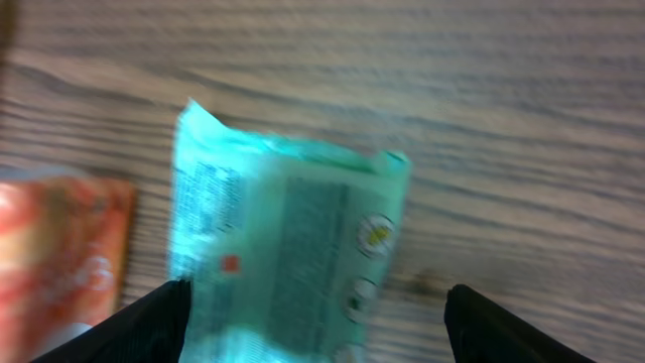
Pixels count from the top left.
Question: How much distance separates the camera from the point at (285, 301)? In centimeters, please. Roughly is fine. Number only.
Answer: 10

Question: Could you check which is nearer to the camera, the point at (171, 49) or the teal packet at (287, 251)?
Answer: teal packet at (287, 251)

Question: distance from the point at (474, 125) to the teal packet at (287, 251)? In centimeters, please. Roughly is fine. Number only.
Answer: 8

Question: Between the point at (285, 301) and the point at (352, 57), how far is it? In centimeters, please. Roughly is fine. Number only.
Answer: 9

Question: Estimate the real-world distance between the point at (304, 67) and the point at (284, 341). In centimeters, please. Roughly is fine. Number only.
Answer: 10

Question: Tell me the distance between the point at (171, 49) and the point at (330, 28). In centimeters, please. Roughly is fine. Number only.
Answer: 6

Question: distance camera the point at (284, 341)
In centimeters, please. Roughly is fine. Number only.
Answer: 10

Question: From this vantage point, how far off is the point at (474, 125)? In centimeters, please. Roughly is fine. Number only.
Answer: 12

